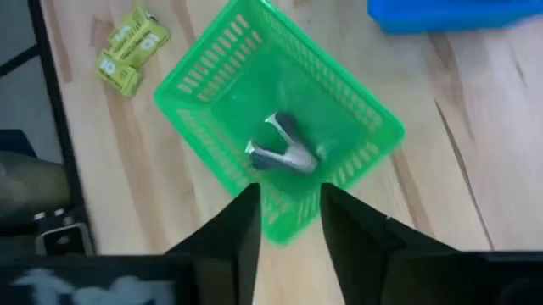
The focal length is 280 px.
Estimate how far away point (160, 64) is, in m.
0.28
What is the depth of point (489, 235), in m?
0.19
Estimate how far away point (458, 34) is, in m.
0.20
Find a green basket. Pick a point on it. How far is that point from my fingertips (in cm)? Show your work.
Where the fingertips would meet: at (297, 200), depth ≈ 10.9 cm
Green basket: at (255, 71), depth ≈ 24.7 cm
Forward = object depth - fingertip depth = 24.7 - 10.9 = 13.8 cm
Right of the fingertips ≈ -2.4 cm
Down from the fingertips ≈ -9.2 cm
Total distance = √(forward² + right² + down²) = √(13.8² + (-2.4)² + (-9.2)²) = 16.8 cm
